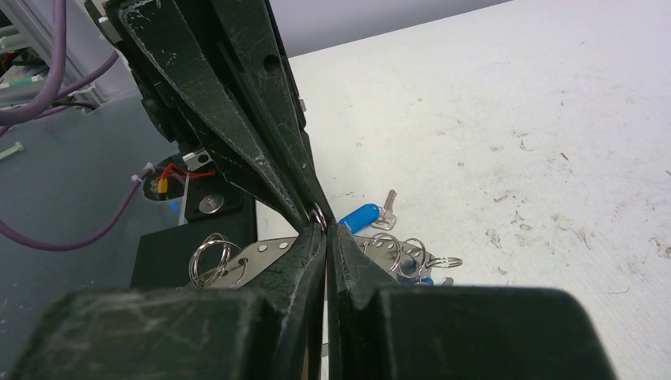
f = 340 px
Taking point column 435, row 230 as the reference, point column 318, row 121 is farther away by 0.153 metres.
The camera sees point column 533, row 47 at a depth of 0.526 metres.
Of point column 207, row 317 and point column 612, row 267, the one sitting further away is point column 612, row 267.
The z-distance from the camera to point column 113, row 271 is 0.371 metres.
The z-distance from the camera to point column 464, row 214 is 0.346 metres.
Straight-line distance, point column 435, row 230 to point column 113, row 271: 0.345 metres.
